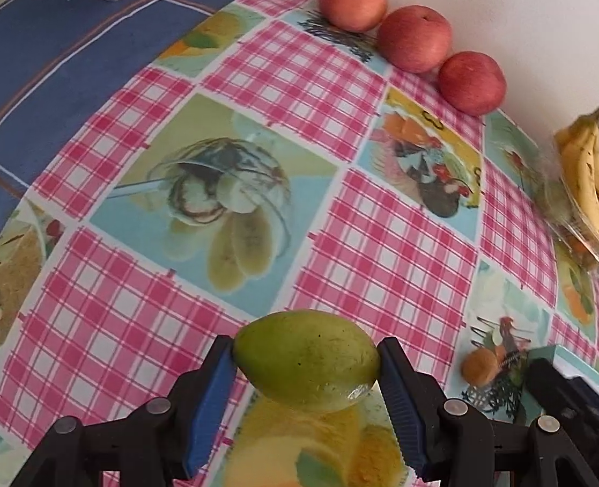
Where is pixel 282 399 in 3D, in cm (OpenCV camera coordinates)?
(-0.6, 5.3, 10.4)

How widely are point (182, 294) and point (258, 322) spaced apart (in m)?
0.066

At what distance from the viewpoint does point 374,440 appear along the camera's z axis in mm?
163

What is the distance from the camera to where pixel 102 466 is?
57 millimetres

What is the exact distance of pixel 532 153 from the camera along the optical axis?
1.137 ft

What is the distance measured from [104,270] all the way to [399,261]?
0.583 feet

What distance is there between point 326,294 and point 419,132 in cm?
16.9

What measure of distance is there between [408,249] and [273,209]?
3.74 inches

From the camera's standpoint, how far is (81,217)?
0.154 metres

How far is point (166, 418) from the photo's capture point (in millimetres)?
67

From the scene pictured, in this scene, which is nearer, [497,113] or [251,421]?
[251,421]

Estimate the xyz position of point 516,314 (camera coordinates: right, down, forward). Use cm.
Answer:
(18.4, 5.9, 23.1)

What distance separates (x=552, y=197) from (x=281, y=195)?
0.282 m

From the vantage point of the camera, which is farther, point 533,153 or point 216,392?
point 533,153

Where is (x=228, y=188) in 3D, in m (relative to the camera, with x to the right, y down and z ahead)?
(-0.042, -0.032, 0.189)

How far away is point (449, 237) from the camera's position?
0.229 metres

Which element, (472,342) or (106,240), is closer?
(106,240)

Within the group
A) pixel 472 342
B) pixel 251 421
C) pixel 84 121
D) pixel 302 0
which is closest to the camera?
pixel 251 421

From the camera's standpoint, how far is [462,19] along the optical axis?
28.8 cm

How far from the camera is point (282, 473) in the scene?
0.141 metres

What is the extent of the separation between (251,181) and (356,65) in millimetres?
165

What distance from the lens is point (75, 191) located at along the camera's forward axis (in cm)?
15.7

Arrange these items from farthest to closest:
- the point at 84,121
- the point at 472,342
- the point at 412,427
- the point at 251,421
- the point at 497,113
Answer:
the point at 497,113
the point at 472,342
the point at 84,121
the point at 251,421
the point at 412,427
